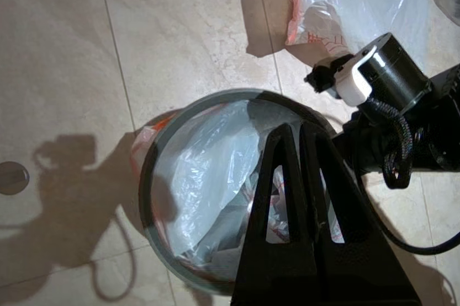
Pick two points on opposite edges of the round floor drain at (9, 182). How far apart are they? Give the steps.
Actual span ≈ 5.9 cm
Opposite edges: (9, 161), (9, 194)
Span in pixels = 194 - 161 = 33 px
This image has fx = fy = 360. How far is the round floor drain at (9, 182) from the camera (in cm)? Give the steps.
Depth = focal length · actual span / span in pixels = 360 · 5.9 / 33 = 64.4 cm
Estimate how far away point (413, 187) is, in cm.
86.1
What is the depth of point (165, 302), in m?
0.704
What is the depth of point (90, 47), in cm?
68.1
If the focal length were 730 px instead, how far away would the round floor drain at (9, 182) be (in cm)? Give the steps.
Depth = focal length · actual span / span in pixels = 730 · 5.9 / 33 = 130.5 cm
